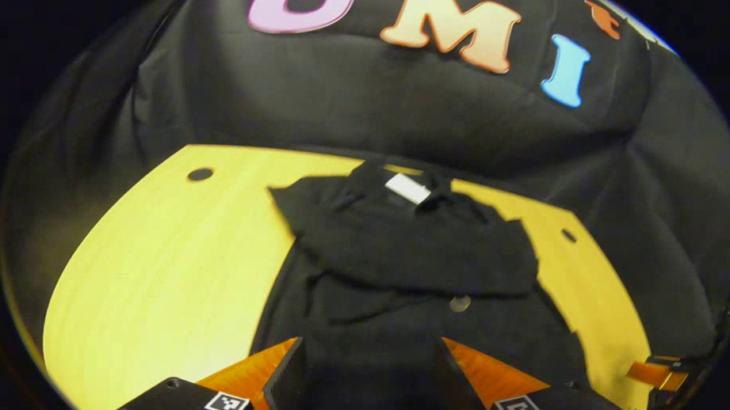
camera depth of the shirt @ (415, 298): 218 mm
camera-to-spot at pixel (215, 295) distance: 188 mm
the collar tag @ (407, 187) to the shirt @ (415, 298) dist: 241 mm
